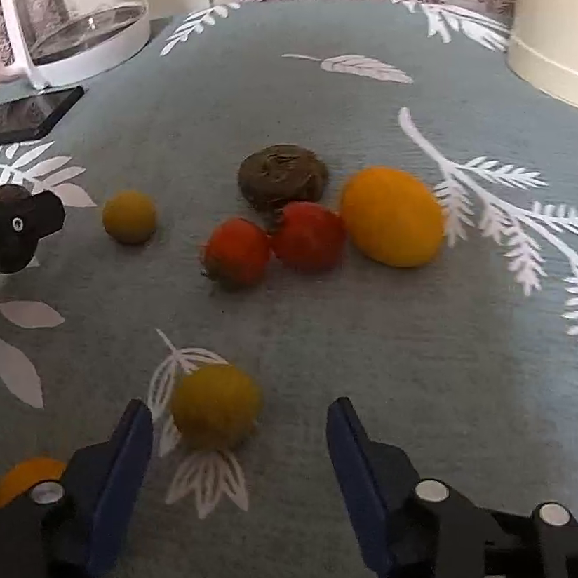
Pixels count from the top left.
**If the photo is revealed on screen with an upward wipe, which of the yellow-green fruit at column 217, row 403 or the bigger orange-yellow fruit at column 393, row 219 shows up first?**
the yellow-green fruit

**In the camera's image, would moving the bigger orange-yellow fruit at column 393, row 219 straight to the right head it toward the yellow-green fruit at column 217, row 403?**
no

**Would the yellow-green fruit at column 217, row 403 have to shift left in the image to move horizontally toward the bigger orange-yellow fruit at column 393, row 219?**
no

